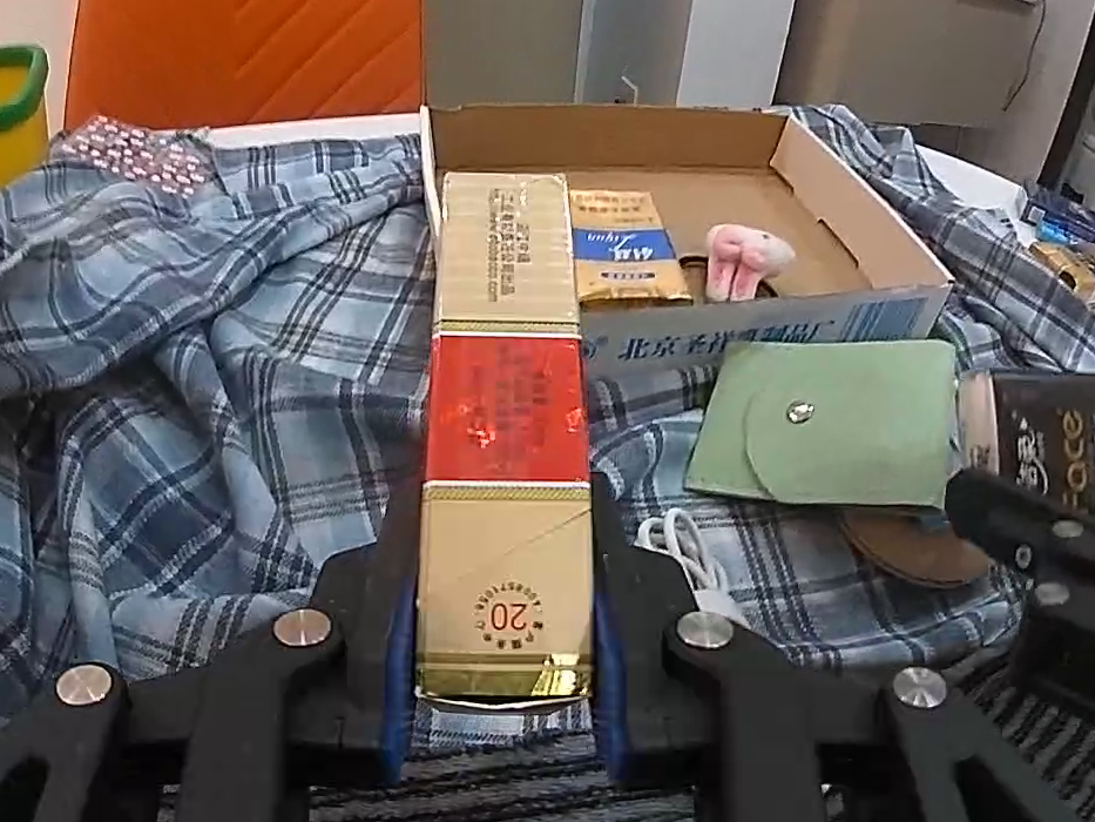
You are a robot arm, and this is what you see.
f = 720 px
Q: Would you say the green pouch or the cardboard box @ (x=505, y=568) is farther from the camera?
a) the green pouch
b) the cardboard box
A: a) the green pouch
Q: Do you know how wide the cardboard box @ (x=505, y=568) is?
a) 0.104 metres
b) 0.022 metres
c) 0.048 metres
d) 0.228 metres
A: b) 0.022 metres
